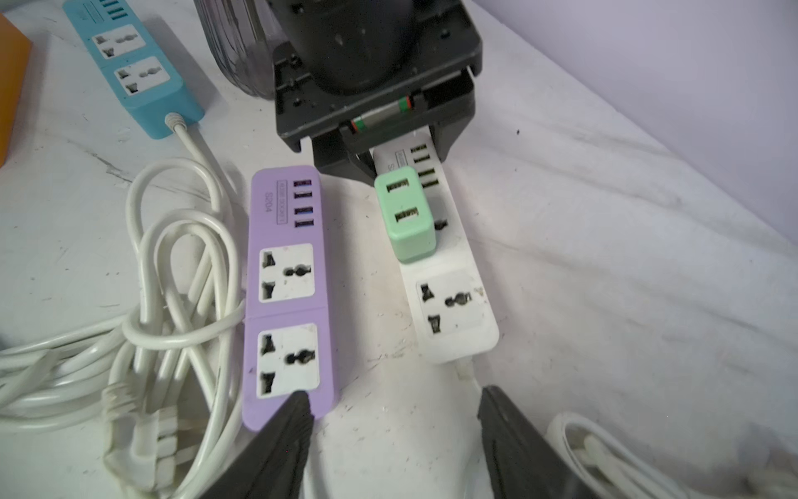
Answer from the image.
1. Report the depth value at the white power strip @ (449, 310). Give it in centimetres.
About 17.7cm.
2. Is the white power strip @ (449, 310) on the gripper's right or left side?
Right.
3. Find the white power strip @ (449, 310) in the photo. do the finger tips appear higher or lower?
Lower.
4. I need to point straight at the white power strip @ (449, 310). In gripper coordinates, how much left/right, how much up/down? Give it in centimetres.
Right: 3.3cm; down: 2.5cm.
